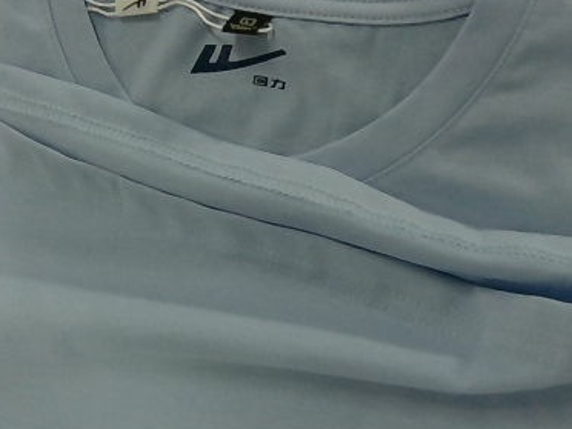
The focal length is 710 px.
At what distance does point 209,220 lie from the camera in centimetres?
28.2

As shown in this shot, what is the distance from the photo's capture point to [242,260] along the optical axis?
0.922 ft

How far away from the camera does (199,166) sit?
28.0 centimetres

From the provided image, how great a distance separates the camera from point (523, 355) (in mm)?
235

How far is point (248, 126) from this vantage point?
0.28 meters

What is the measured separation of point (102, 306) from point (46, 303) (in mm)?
25

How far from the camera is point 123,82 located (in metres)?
0.29

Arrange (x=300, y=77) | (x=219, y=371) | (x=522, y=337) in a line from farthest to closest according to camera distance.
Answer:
(x=219, y=371), (x=300, y=77), (x=522, y=337)

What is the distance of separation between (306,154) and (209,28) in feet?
0.21

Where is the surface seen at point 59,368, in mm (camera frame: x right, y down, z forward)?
(-96, 65, 303)

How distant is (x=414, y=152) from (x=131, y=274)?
0.12 m

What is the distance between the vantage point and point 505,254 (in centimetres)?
23.2

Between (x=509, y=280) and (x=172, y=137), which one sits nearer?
(x=509, y=280)

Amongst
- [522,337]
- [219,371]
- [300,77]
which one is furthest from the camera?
[219,371]

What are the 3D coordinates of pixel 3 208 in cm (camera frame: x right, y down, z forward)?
(-12.2, -0.3, 30.2)

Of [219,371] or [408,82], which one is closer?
[408,82]

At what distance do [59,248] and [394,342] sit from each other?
14.4 centimetres

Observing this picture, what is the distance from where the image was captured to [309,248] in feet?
0.87

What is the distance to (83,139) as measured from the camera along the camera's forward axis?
292 mm

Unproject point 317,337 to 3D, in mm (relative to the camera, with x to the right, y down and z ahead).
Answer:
(11, 45, 266)

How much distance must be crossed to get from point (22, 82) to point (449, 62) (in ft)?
0.58

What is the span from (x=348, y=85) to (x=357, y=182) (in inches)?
1.45

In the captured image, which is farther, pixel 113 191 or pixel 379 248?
pixel 113 191
